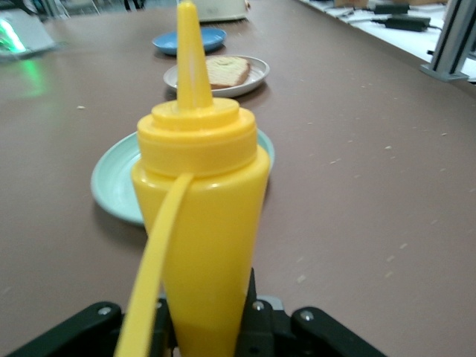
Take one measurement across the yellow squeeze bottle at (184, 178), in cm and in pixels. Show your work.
Physical size: about 4.1 cm
Endpoints: (131, 172), (265, 189)
Apparent size = sqrt((265 - 131)^2 + (189 - 172)^2) = 135 px
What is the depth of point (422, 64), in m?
0.59
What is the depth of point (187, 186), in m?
0.08
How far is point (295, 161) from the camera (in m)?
0.35
